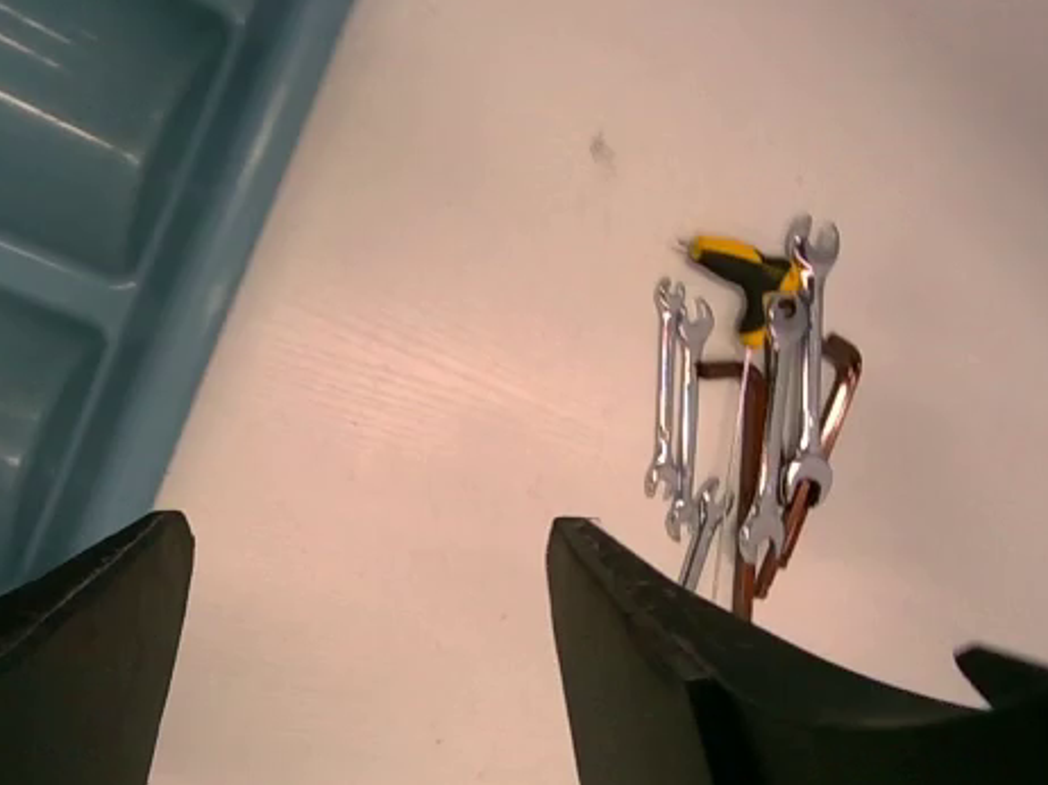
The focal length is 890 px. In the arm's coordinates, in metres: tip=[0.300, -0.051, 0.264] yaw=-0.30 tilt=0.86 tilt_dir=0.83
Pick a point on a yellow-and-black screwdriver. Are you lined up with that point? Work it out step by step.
Yellow-and-black screwdriver: at (763, 275)
Where the gripper would land if it went straight down: (169, 428)
Gap right in the image ≈ 0.340 m
Gap up in the image ≈ 0.059 m
Image right, in the arm's axes = (cos(yaw), sin(yaw)) = (cos(-0.30), sin(-0.30)) = (0.955, -0.296)
Image up, in the arm's axes = (-sin(yaw), cos(yaw)) = (0.296, 0.955)
Move = gap right × image right + gap up × image up = 0.340 × (0.955, -0.296) + 0.059 × (0.296, 0.955) = (0.342, -0.044) m
Target = tip + move = (0.300, -0.051) + (0.342, -0.044) = (0.642, -0.095) m
Distance to move = √(0.342² + (-0.044)²) = 0.345 m
Lined up (within 0.02 m)? 0.345 ≥ 0.02, so no
